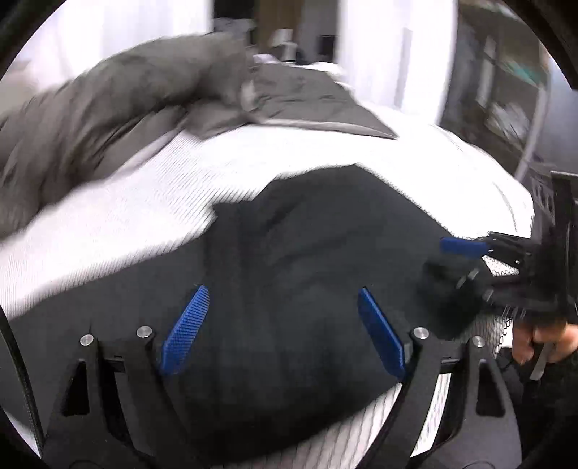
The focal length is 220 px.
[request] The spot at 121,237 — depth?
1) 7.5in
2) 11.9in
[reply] 2
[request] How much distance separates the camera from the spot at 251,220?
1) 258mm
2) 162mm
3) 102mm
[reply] 1
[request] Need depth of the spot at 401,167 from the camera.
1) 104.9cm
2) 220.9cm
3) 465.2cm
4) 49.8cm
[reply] 4
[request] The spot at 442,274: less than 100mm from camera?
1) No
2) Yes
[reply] 1
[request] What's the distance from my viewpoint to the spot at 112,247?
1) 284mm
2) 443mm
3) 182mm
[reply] 1
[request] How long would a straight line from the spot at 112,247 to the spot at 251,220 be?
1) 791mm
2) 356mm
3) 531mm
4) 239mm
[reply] 4
